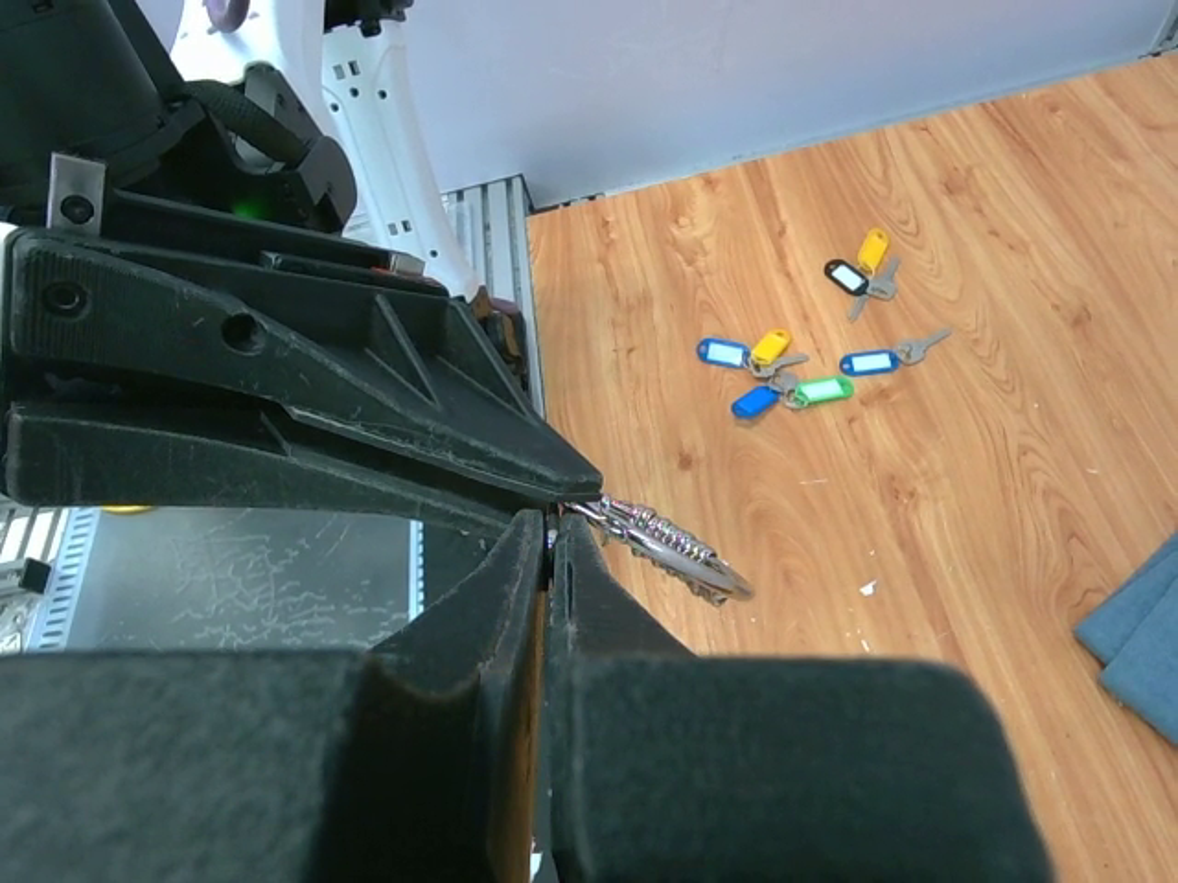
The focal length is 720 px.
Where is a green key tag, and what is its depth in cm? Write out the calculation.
Location: (832, 387)
Endpoints: (793, 395), (853, 386)
Size in pixels = sqrt((853 - 793)^2 + (395 - 386)^2) = 61 px
Actual size: about 5.1 cm
Depth = focal length * actual size / size in pixels = 720 * 5.1 / 61 = 60.2 cm
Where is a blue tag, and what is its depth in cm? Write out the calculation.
Location: (866, 363)
Endpoints: (839, 366), (898, 359)
Size in pixels = sqrt((898 - 839)^2 + (366 - 359)^2) = 59 px
Actual size: about 4.9 cm
Depth = focal length * actual size / size in pixels = 720 * 4.9 / 59 = 59.8 cm
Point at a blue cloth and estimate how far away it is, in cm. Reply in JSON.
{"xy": [1131, 633], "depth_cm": 45.8}
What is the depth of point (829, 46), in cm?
73.9
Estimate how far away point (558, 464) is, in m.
0.16
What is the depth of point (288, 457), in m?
0.16
